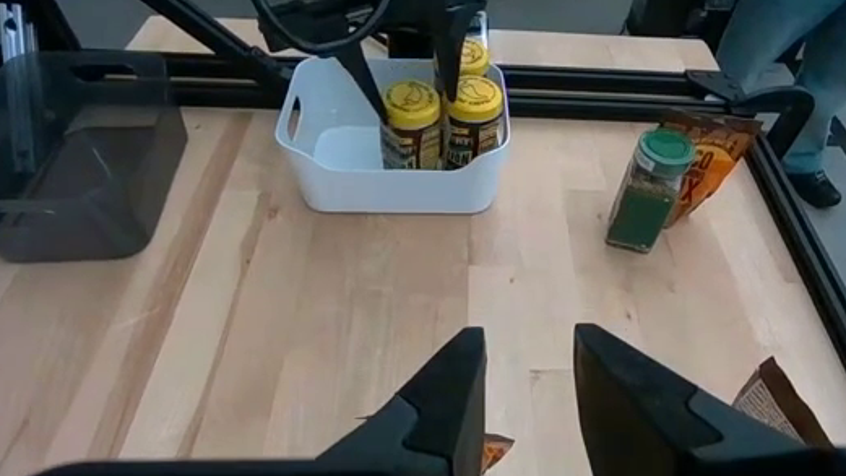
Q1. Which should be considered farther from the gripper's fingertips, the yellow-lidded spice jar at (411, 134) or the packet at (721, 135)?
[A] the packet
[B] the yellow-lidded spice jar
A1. A

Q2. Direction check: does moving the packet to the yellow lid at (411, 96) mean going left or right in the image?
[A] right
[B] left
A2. B

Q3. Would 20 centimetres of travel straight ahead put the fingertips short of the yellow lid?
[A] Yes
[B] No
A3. A

